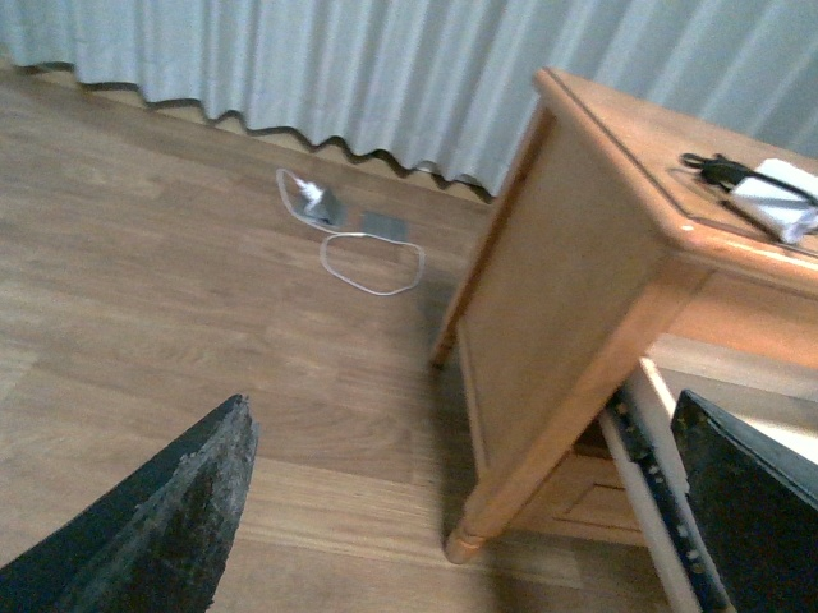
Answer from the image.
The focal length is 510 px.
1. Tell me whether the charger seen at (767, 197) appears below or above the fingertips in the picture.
Above.
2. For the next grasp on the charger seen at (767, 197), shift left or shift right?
Right.
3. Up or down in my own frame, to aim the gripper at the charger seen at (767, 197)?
Down.
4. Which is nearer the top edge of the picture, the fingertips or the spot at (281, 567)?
The fingertips.
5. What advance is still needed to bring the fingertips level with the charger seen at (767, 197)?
About 25.0 cm.
